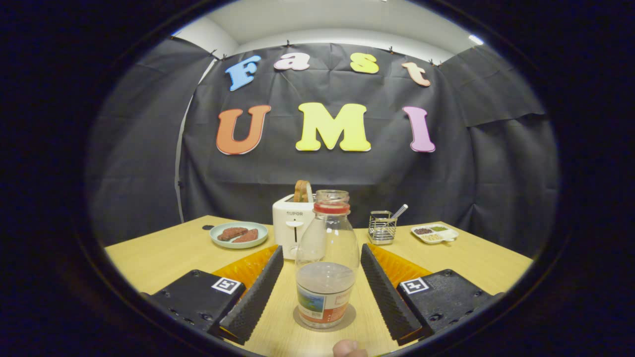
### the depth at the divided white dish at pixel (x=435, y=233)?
About 0.442 m

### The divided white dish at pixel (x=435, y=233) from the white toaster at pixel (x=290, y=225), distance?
About 0.489 m

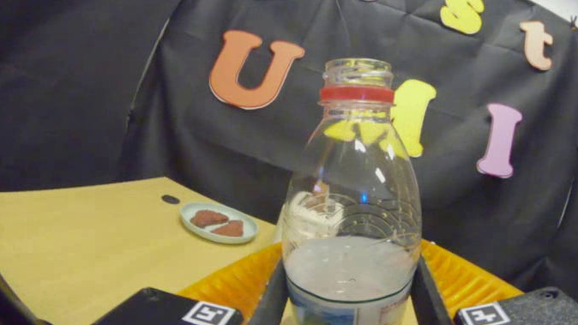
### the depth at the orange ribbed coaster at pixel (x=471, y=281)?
About 0.086 m

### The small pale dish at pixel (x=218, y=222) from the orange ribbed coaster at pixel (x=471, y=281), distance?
About 0.644 m

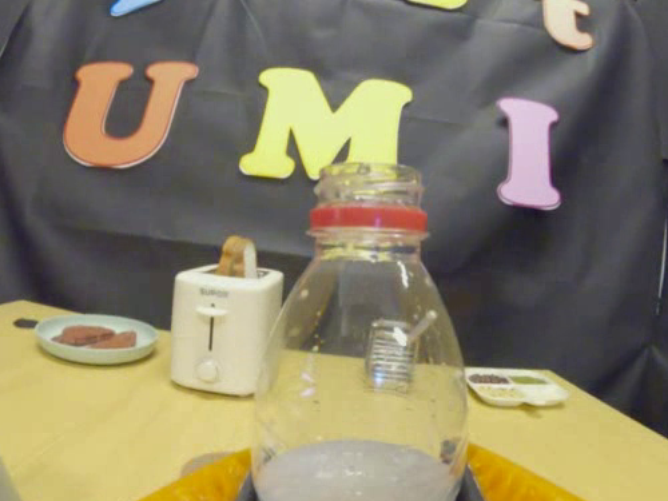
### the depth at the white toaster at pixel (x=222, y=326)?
About 0.483 m

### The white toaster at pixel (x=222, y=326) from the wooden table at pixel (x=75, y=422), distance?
About 0.210 m

